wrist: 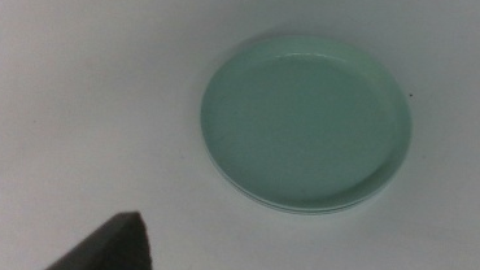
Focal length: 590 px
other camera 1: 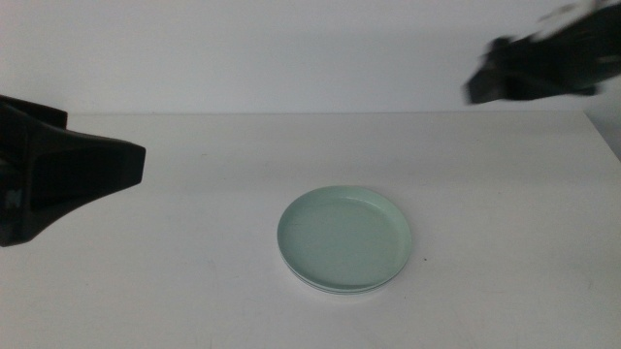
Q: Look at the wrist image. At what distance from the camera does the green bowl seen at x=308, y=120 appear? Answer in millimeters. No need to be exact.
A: 554
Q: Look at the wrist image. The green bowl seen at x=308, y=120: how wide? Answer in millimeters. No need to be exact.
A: 193
